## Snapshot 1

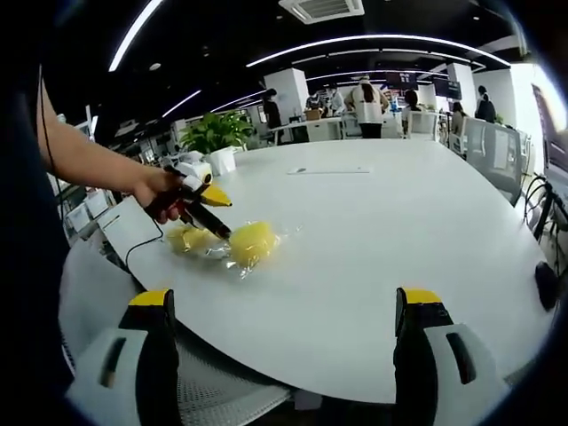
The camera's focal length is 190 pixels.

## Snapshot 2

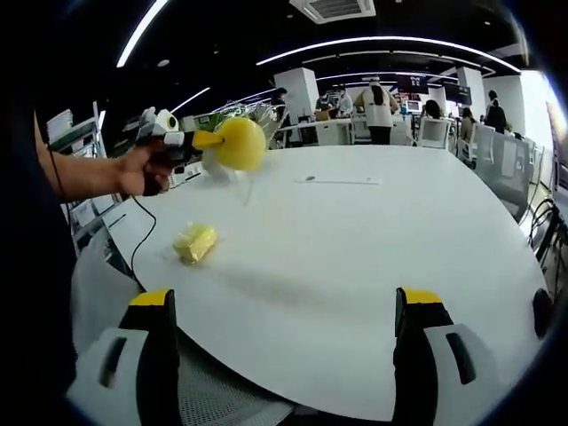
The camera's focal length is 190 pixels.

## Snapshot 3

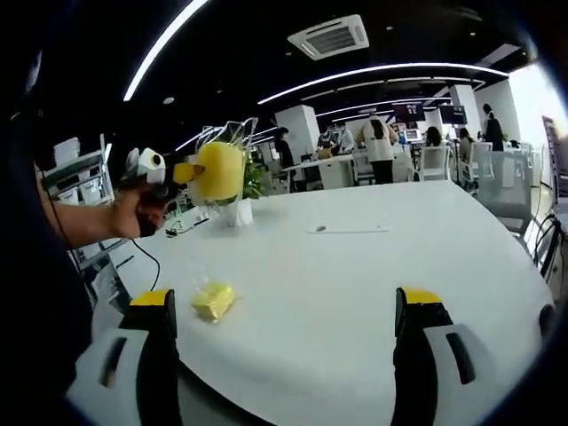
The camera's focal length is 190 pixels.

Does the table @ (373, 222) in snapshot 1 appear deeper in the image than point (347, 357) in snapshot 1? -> Yep
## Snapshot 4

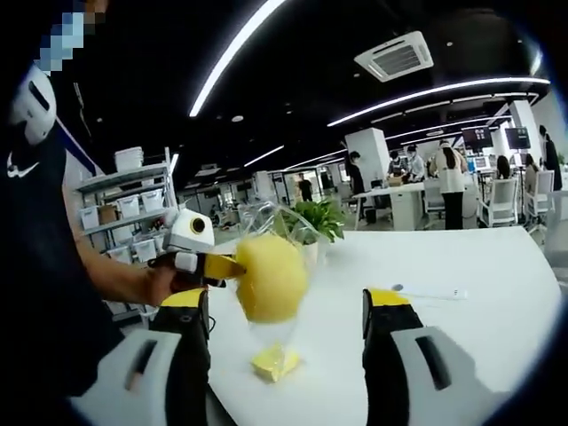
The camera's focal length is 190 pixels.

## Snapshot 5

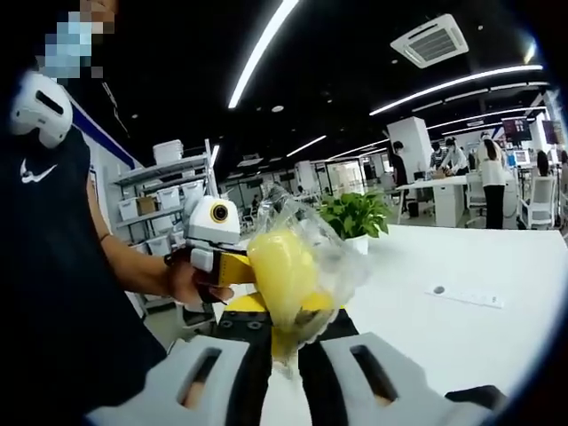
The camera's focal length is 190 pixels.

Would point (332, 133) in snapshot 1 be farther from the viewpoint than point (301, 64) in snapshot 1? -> Nope
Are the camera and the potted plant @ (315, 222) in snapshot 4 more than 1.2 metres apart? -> Nope
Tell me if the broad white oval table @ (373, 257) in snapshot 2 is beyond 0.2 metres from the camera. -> Yep
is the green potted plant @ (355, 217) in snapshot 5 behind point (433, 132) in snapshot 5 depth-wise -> Nope
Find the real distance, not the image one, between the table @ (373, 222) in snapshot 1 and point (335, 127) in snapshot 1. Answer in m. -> The distance from the table @ (373, 222) in snapshot 1 to point (335, 127) in snapshot 1 is 3.3 metres.
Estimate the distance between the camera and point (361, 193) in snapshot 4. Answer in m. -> The camera sees point (361, 193) in snapshot 4 at a depth of 3.4 metres.
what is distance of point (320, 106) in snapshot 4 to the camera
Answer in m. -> The camera is separated from point (320, 106) in snapshot 4 by 3.4 metres.
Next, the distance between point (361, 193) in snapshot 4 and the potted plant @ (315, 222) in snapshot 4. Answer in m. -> Measured in 3D, the distance from point (361, 193) in snapshot 4 to the potted plant @ (315, 222) in snapshot 4 is 3.0 metres.
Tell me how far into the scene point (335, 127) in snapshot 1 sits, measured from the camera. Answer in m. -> The estimated depth of point (335, 127) in snapshot 1 from the camera is 3.2 metres.
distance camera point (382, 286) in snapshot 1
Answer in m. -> The distance from the camera to point (382, 286) in snapshot 1 comes out to 0.2 metres.
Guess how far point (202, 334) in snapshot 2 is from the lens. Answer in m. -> Point (202, 334) in snapshot 2 sits 0.2 metres from the camera.
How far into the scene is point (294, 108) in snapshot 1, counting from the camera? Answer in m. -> The distance from the camera to point (294, 108) in snapshot 1 comes out to 4.8 metres.
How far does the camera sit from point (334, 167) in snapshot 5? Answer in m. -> Point (334, 167) in snapshot 5 appears at a camera distance of 5.3 metres.
